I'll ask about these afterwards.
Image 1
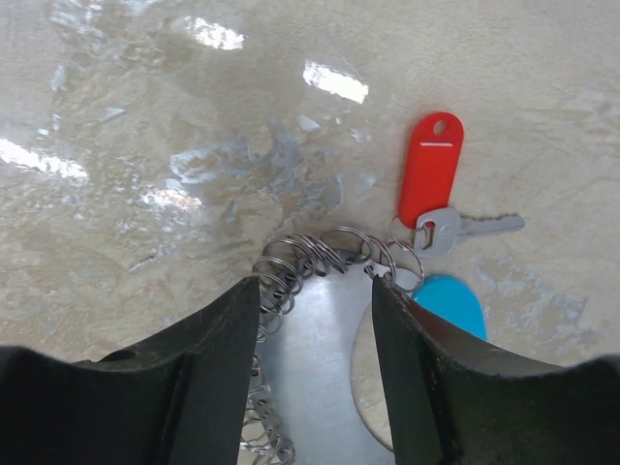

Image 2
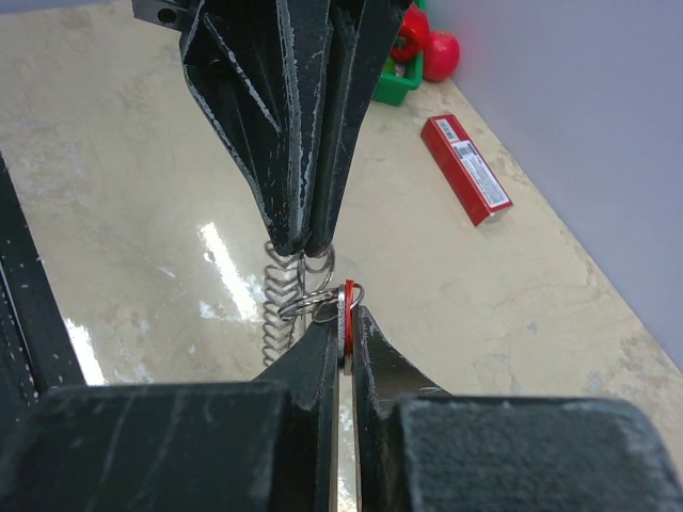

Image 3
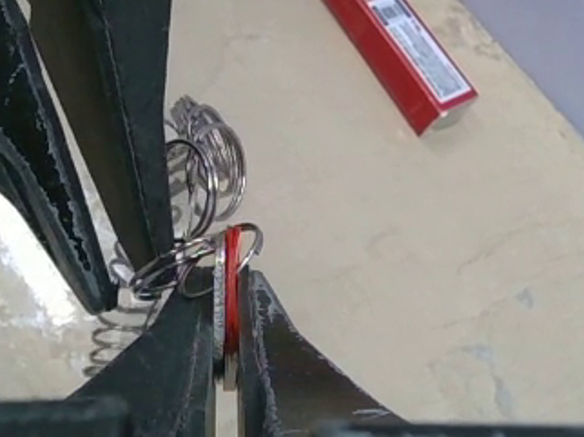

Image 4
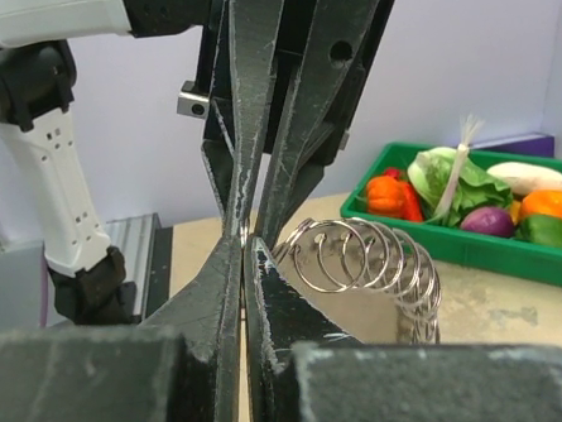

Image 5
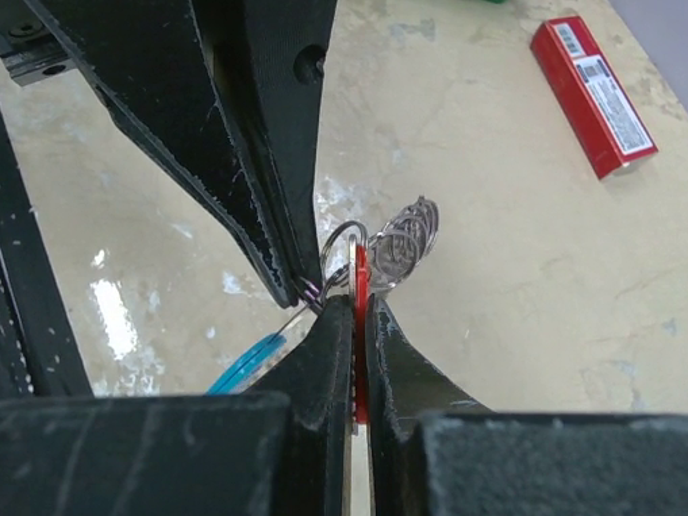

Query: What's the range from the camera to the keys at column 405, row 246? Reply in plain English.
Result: Looks like 182 millimeters.
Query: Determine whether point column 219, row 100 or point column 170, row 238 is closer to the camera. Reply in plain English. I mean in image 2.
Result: The closer one is point column 219, row 100.
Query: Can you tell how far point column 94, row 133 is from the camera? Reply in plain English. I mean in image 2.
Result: It's about 562 millimeters away.
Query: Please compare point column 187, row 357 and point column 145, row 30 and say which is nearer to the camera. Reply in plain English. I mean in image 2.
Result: It looks like point column 187, row 357 is nearer.
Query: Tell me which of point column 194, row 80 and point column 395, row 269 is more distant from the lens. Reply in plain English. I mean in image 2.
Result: That would be point column 395, row 269.
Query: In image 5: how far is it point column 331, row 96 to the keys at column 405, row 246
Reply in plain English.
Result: Roughly 422 millimeters.
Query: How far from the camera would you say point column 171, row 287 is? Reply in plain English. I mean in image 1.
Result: 161 millimeters or so.
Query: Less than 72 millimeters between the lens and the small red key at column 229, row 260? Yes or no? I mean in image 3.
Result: No.
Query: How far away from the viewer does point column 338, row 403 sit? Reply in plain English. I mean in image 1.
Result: Approximately 199 millimeters.
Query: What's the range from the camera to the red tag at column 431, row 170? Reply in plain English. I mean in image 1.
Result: Roughly 151 millimeters.
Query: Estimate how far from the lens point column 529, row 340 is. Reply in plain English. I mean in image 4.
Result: I'd estimate 602 millimeters.
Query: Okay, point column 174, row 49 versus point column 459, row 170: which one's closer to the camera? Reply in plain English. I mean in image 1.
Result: Point column 174, row 49, I think.
